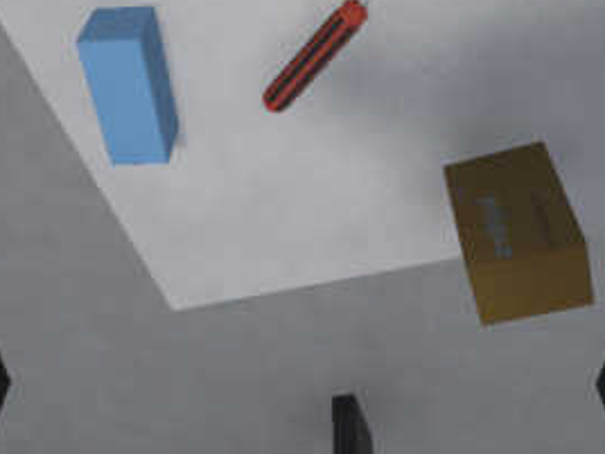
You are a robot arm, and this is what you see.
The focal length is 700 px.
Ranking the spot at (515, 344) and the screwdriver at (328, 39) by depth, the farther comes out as the spot at (515, 344).
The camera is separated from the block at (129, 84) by 0.35 meters.
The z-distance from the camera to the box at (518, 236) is 0.37 meters.
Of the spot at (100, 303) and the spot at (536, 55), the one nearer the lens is the spot at (536, 55).
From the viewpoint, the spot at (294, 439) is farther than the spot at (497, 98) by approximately 1.61 meters.
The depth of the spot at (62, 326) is 1.70 meters.
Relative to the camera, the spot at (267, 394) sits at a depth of 1.87 meters.
